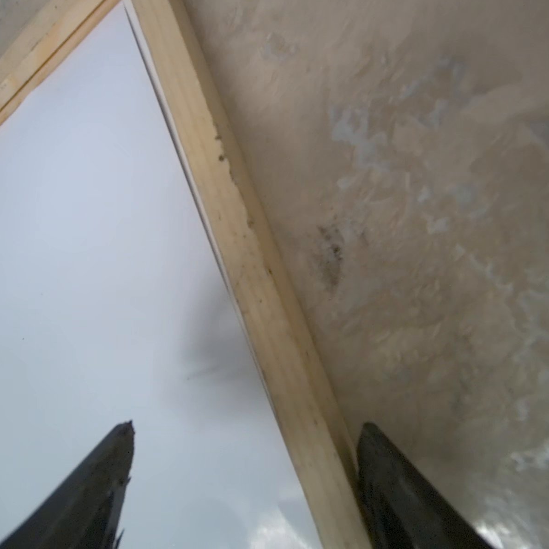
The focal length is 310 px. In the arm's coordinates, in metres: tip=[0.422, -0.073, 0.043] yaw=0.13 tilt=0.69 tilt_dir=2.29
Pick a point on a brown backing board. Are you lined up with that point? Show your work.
Brown backing board: at (300, 392)
Spot straight below the gripper: (267, 418)
Offset right in the image ≈ 0.017 m
Offset up in the image ≈ 0.015 m
Image right, in the arm's axes = (cos(yaw), sin(yaw)) = (cos(0.13), sin(0.13)) = (0.992, 0.130)
Image up, in the arm's axes = (-sin(yaw), cos(yaw)) = (-0.130, 0.992)
Move = offset right · image right + offset up · image up = 0.017 · (0.992, 0.130) + 0.015 · (-0.130, 0.992) = (0.015, 0.017) m
New position = tip + move = (0.422, -0.073) + (0.015, 0.017) = (0.437, -0.056) m
Length of the move = √(0.015² + 0.017²) = 0.023 m
Lined up (within 0.02 m)? 0.023 ≥ 0.02, so no
